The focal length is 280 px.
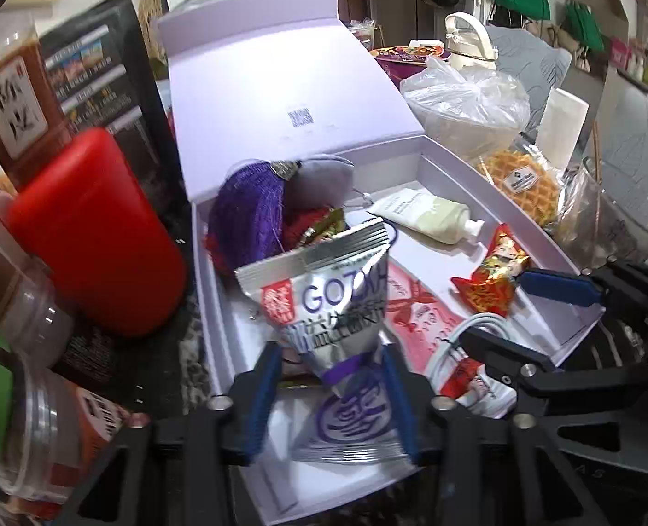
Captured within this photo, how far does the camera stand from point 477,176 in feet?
0.658

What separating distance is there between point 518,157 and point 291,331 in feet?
0.892

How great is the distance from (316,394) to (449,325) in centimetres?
9.6

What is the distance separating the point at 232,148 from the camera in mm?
217

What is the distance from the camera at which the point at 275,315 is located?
11.3 centimetres

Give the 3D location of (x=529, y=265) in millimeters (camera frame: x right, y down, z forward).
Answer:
(144, 0, 160)

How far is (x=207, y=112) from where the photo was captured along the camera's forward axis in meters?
0.223

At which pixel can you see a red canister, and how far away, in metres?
[95, 232], 0.130 metres

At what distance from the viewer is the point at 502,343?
0.108m

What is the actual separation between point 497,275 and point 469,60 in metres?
0.377

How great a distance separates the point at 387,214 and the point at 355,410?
179 millimetres

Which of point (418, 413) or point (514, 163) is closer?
point (418, 413)

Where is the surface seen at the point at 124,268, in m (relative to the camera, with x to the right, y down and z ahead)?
(-0.136, 0.002, 0.157)

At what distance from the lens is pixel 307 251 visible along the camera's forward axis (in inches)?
4.62

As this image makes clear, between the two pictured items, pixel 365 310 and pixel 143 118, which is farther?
pixel 143 118

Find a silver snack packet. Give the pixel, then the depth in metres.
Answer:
[329, 315], 0.108 metres

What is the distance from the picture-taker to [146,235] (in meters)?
0.174

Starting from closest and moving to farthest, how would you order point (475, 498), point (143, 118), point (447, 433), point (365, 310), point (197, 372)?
point (475, 498) → point (447, 433) → point (365, 310) → point (197, 372) → point (143, 118)

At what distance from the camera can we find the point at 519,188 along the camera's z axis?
20.9 centimetres
